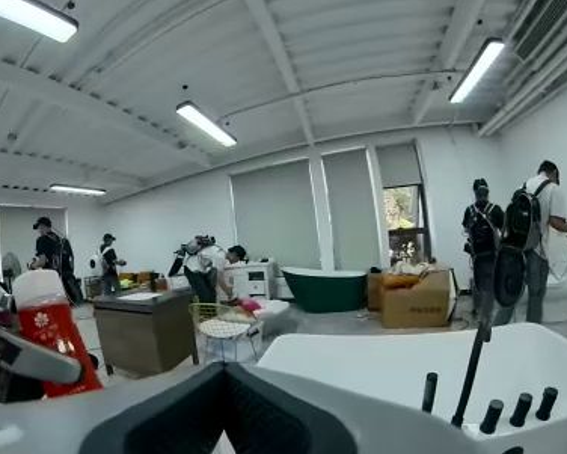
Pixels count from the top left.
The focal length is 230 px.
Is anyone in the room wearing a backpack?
Yes, some of the people are wearing backpacks.

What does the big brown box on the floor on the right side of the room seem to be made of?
It seems to be made of cardboard.

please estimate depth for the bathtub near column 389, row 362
90 centimeters

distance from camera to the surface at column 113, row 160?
315 centimeters

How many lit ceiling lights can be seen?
Four

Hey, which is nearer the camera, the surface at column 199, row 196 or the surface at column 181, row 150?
the surface at column 181, row 150

